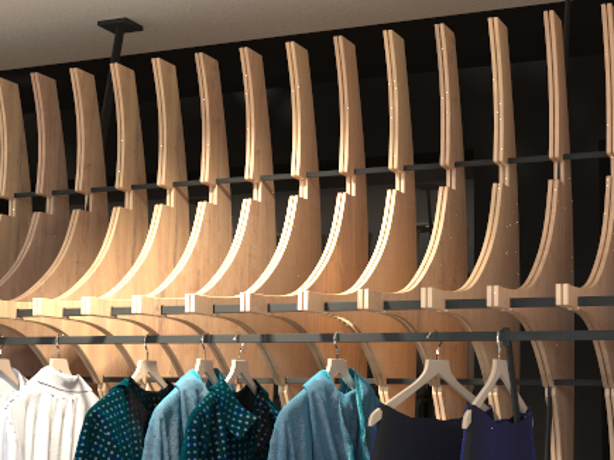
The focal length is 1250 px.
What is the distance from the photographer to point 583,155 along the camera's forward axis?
13.5 feet

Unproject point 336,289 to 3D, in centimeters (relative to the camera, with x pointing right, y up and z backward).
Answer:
(10, -20, -422)

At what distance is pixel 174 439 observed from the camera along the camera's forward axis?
3555 millimetres

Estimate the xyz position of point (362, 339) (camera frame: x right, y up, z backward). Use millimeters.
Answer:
(158, -315, -3594)

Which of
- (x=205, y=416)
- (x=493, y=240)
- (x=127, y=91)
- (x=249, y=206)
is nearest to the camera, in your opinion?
(x=205, y=416)

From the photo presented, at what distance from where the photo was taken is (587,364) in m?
5.81

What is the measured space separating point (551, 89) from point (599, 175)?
1.90 meters

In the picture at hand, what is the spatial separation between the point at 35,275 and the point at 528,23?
7.84 ft

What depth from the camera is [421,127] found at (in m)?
6.29

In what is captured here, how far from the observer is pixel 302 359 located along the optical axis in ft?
14.4

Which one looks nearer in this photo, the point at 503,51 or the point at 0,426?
the point at 0,426

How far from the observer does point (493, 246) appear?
399cm

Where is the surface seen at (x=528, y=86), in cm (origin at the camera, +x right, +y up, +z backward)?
(107, 69, -610)

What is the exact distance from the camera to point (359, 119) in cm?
449

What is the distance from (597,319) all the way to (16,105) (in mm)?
2585

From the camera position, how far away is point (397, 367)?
165 inches

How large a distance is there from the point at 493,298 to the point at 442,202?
89cm

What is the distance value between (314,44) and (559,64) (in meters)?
1.92

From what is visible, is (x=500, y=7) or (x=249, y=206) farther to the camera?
(x=500, y=7)

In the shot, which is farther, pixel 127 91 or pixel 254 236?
pixel 127 91

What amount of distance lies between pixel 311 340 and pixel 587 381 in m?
0.88

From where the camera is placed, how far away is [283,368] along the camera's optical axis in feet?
13.9

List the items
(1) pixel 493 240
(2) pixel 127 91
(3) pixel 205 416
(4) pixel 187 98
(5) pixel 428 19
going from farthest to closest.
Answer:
1. (4) pixel 187 98
2. (5) pixel 428 19
3. (2) pixel 127 91
4. (1) pixel 493 240
5. (3) pixel 205 416
